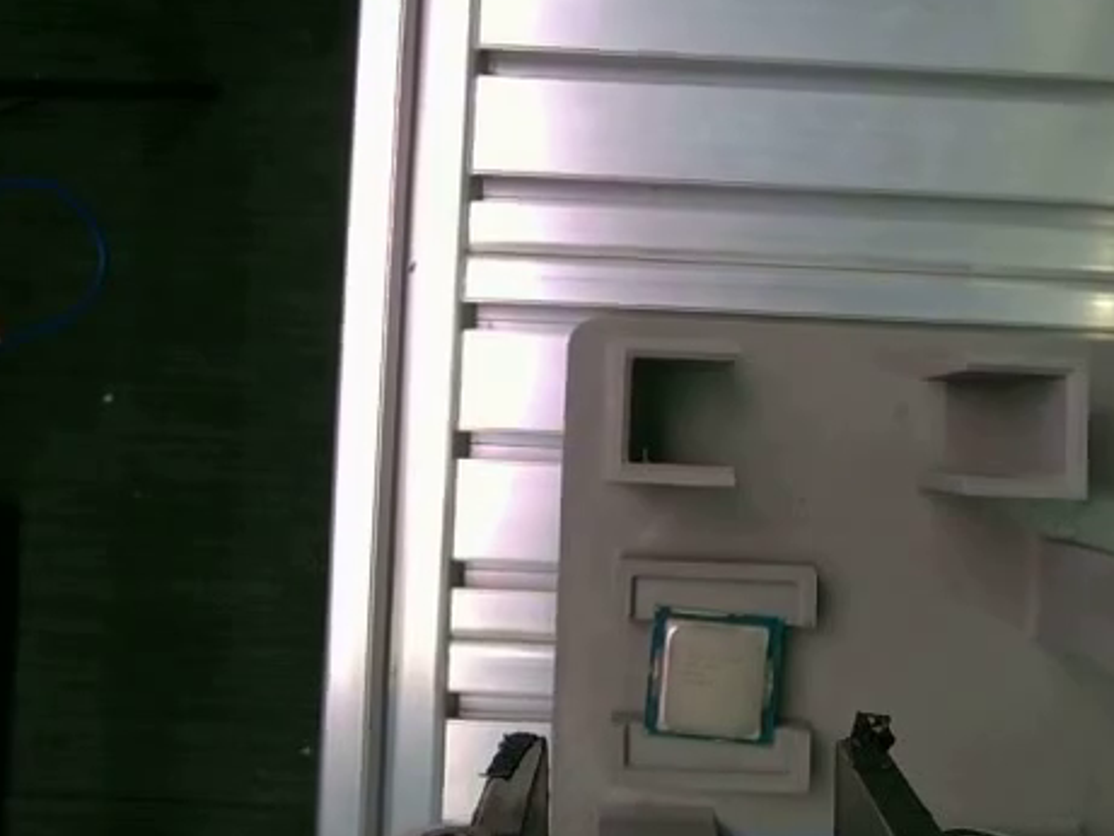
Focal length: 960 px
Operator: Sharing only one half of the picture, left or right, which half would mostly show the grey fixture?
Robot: Right
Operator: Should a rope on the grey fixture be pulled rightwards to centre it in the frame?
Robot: No
